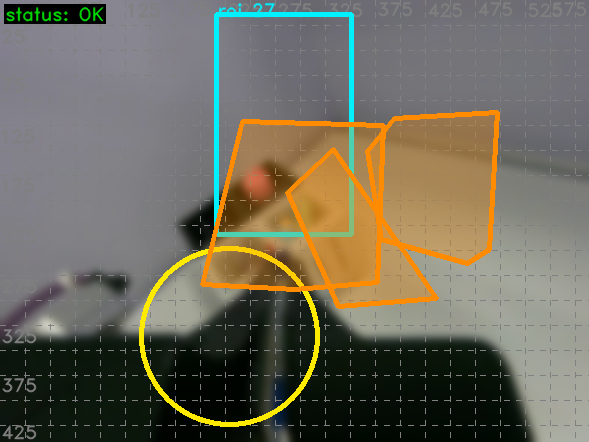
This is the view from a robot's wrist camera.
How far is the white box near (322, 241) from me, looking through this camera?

45.9 centimeters

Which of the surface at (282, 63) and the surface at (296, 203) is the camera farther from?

The surface at (282, 63)

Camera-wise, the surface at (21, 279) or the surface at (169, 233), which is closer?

The surface at (21, 279)

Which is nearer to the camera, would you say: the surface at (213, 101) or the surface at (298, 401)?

The surface at (298, 401)

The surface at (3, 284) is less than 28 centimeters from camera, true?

No

